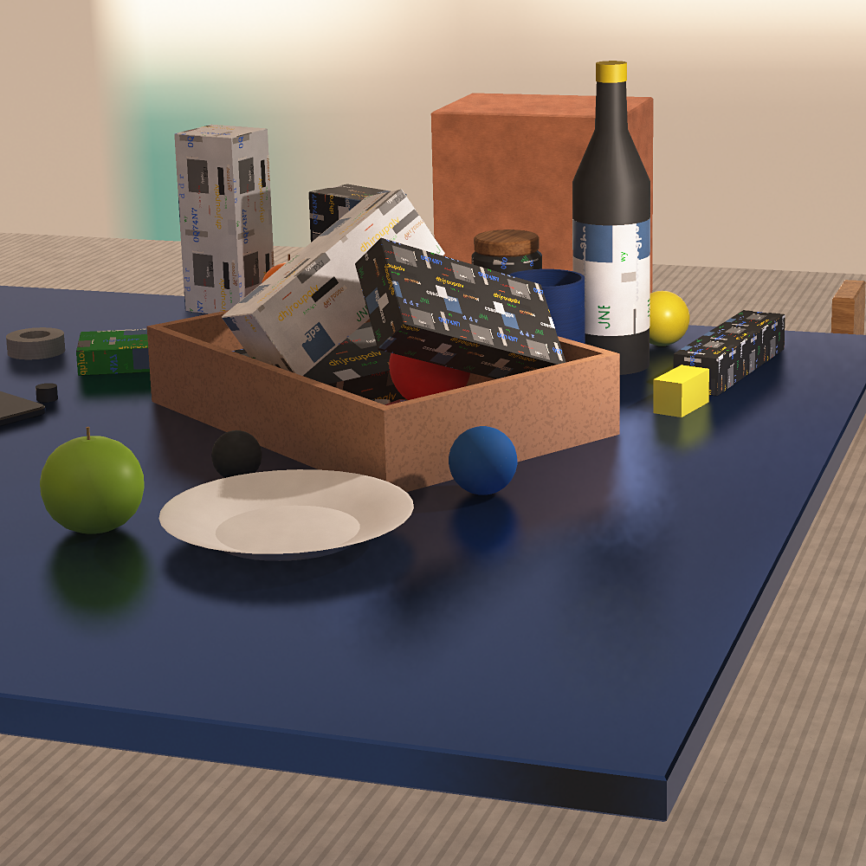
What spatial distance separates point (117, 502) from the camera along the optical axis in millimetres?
1654

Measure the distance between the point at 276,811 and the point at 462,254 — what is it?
193.1cm

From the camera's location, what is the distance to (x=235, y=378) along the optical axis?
6.258 feet

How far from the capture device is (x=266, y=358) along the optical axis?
189.8 centimetres

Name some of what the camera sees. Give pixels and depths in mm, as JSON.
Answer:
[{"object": "ball", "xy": [667, 318], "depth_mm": 2157}]

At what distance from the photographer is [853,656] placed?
366.9cm

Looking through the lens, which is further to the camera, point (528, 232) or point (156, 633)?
point (528, 232)

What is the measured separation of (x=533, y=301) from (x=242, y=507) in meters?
0.362

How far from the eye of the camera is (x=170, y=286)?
21.329ft

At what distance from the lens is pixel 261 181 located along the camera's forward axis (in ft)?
7.697

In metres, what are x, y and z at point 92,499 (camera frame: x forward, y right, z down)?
(1.645, -0.264, 0.051)

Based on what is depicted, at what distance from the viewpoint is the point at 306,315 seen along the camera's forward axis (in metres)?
1.874

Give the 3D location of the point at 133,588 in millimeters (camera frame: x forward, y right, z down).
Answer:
(1568, -221, 115)

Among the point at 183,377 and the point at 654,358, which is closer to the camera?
the point at 183,377

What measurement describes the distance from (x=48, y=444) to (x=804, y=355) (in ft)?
2.501

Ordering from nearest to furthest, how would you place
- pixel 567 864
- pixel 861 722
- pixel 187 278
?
pixel 187 278 → pixel 567 864 → pixel 861 722

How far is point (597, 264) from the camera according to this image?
2060 millimetres

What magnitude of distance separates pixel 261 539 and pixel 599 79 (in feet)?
2.097
